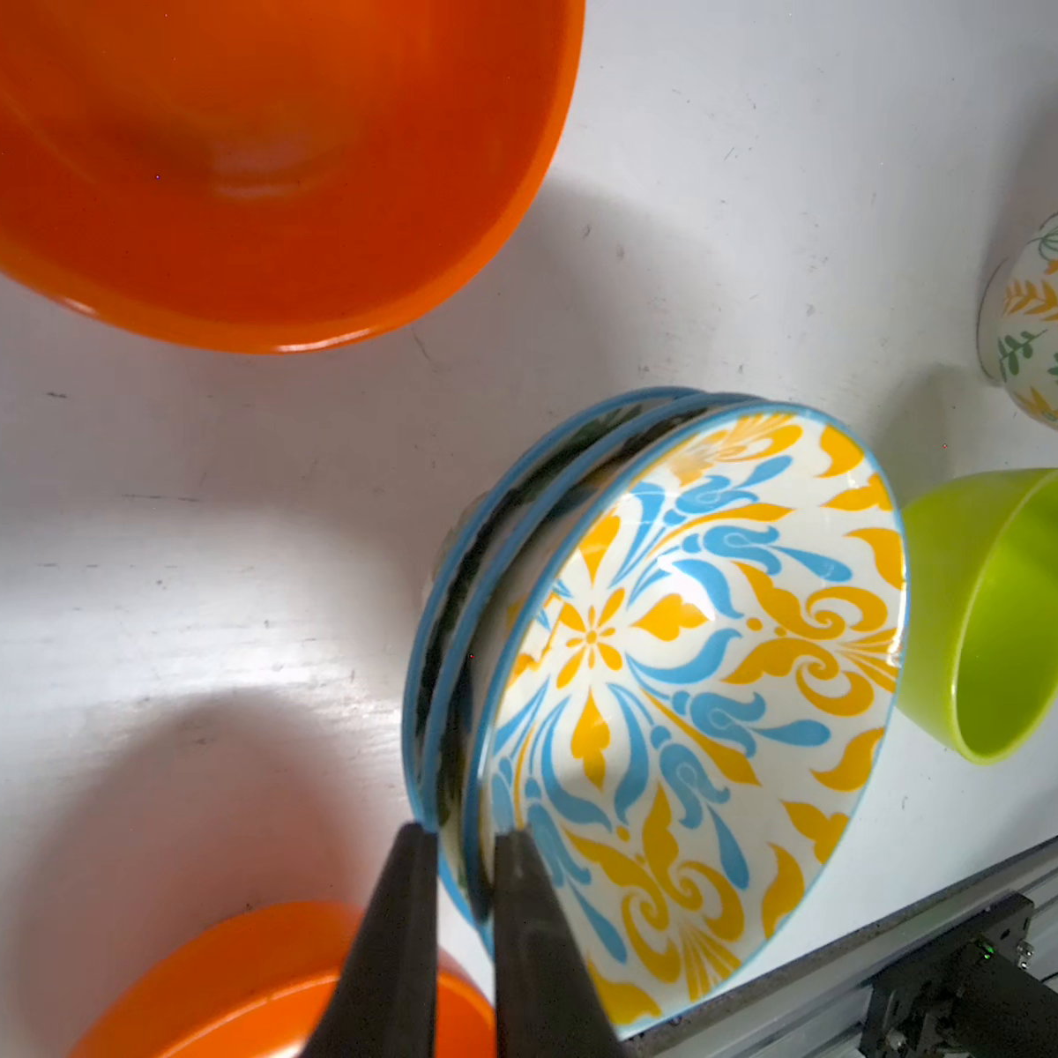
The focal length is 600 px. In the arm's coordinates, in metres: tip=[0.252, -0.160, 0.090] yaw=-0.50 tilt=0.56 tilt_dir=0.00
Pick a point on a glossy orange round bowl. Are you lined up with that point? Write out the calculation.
Glossy orange round bowl: at (249, 174)
Where the gripper would land: (472, 854)
Offset right in the image ≈ -0.016 m
Offset up in the image ≈ 0.109 m
Image right, in the arm's axes = (cos(yaw), sin(yaw)) = (cos(-0.50), sin(-0.50)) = (0.878, -0.479)
Image up, in the arm's axes = (-sin(yaw), cos(yaw)) = (0.479, 0.878)
Move = offset right × image right + offset up × image up = -0.016 × (0.878, -0.479) + 0.109 × (0.479, 0.878) = (0.038, 0.103) m
Target = tip + move = (0.252, -0.160) + (0.038, 0.103) = (0.290, -0.057) m
Distance to move = √(0.038² + 0.103²) = 0.110 m
Lined up (within 0.02 m)? 0.110 ≥ 0.02, so no
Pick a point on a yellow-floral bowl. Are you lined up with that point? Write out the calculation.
Yellow-floral bowl: at (689, 644)
Where the gripper would land: (472, 854)
Offset right in the image ≈ 0.088 m
Offset up in the image ≈ 0.002 m
Image right, in the arm's axes = (cos(yaw), sin(yaw)) = (cos(-0.50), sin(-0.50)) = (0.878, -0.479)
Image up, in the arm's axes = (-sin(yaw), cos(yaw)) = (0.479, 0.878)
Move = offset right × image right + offset up × image up = 0.088 × (0.878, -0.479) + 0.002 × (0.479, 0.878) = (0.078, -0.040) m
Target = tip + move = (0.252, -0.160) + (0.078, -0.040) = (0.330, -0.200) m
Distance to move = √(0.078² + (-0.040)²) = 0.088 m
Lined up (within 0.02 m)? 0.088 ≥ 0.02, so no
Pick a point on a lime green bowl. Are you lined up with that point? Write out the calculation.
Lime green bowl: at (995, 670)
Where the gripper would land: (472, 854)
Offset right in the image ≈ 0.282 m
Offset up in the image ≈ -0.049 m (as if seen from straight overhead; perspective puts the point's pixel above the landing spot)
Image right, in the arm's axes = (cos(yaw), sin(yaw)) = (cos(-0.50), sin(-0.50)) = (0.878, -0.479)
Image up, in the arm's axes = (-sin(yaw), cos(yaw)) = (0.479, 0.878)
Move = offset right × image right + offset up × image up = 0.282 × (0.878, -0.479) + (-0.049) × (0.479, 0.878) = (0.224, -0.178) m
Target = tip + move = (0.252, -0.160) + (0.224, -0.178) = (0.476, -0.338) m
Distance to move = √(0.224² + (-0.178)²) = 0.286 m
Lined up (within 0.02 m)? 0.286 ≥ 0.02, so no
